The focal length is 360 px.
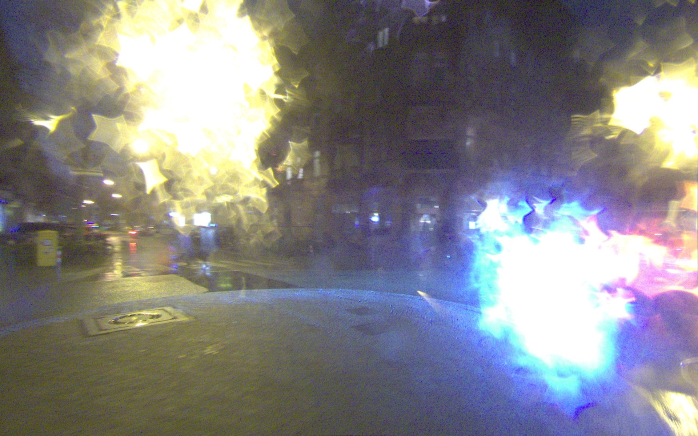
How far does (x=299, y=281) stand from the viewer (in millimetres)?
9477

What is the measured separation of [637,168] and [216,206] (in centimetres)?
5354

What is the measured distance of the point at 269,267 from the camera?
12.4 meters

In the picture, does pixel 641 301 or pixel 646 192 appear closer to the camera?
pixel 641 301

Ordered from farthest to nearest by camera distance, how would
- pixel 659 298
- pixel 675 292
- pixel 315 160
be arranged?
pixel 315 160 > pixel 659 298 > pixel 675 292

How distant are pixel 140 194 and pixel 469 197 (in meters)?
55.3

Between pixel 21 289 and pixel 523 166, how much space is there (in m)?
27.3

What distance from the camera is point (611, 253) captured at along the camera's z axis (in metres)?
7.97

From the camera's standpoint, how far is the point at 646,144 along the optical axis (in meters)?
47.3

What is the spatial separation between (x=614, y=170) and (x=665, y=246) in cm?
3673

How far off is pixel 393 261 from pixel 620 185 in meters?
38.2

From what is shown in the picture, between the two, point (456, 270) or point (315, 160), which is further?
point (315, 160)

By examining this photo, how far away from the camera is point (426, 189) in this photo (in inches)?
819

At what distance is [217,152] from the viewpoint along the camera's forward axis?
46701 mm

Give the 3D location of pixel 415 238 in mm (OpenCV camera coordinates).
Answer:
(3532, 976, 19794)

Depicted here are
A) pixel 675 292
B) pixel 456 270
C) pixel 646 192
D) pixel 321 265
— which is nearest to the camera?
pixel 675 292

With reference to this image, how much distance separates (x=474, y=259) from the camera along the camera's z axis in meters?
15.4

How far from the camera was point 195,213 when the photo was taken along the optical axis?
55.3 meters

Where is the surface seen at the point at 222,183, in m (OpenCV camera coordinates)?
(-16.62, -4.56, 45.99)

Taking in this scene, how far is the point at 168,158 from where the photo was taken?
37.9m

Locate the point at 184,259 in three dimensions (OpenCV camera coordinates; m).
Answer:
(-6.82, 1.54, 14.56)

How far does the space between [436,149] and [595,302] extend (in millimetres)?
13658

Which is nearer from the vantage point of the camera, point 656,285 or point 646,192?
point 656,285
